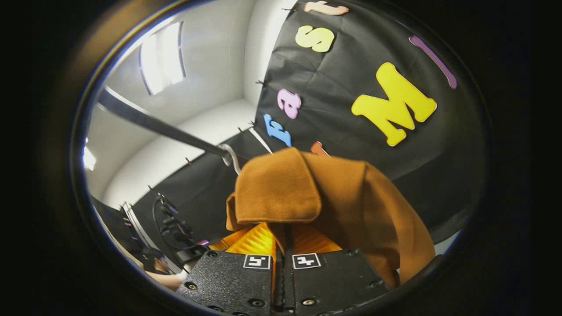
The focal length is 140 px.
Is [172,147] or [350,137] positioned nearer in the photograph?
[350,137]

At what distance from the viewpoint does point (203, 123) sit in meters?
1.86

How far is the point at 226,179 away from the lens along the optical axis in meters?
1.35

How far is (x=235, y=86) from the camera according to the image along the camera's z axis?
1.90 meters

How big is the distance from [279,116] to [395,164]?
3.088 ft

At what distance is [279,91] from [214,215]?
1458 mm

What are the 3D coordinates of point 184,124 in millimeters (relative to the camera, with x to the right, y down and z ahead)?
(-1571, -672, 1779)

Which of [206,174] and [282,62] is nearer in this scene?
[282,62]

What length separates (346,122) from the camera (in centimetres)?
70.0

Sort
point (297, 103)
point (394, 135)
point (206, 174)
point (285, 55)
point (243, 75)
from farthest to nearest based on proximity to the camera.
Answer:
point (243, 75) > point (206, 174) > point (297, 103) > point (285, 55) > point (394, 135)

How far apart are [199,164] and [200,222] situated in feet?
2.31

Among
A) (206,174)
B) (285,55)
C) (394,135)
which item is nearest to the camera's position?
(394,135)

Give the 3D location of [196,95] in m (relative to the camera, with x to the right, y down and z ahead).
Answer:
(-1.262, -1.113, 1.573)

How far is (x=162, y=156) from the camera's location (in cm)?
142.1

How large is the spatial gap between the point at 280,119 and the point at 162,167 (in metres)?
1.66

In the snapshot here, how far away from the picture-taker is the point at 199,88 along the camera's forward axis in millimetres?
1494

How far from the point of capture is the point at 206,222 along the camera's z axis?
3.917 ft

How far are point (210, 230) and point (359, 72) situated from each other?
1.83 metres

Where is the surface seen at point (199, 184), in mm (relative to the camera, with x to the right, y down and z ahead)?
(-865, 268, 1267)

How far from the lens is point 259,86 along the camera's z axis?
162.2 centimetres

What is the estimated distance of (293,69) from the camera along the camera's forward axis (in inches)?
27.55

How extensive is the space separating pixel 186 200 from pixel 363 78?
5.960 feet

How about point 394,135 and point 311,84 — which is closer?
point 394,135
